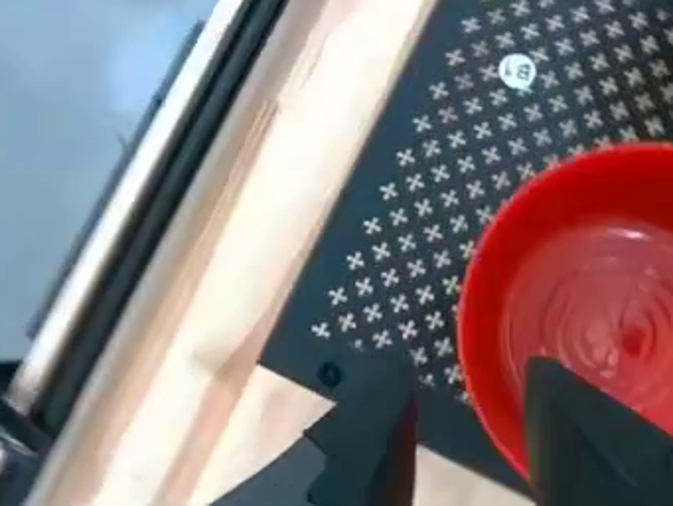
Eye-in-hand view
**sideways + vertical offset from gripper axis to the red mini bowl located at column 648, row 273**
Shift 7.3 cm to the right and 2.4 cm down.

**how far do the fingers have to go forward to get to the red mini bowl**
Looks like 12.7 cm.

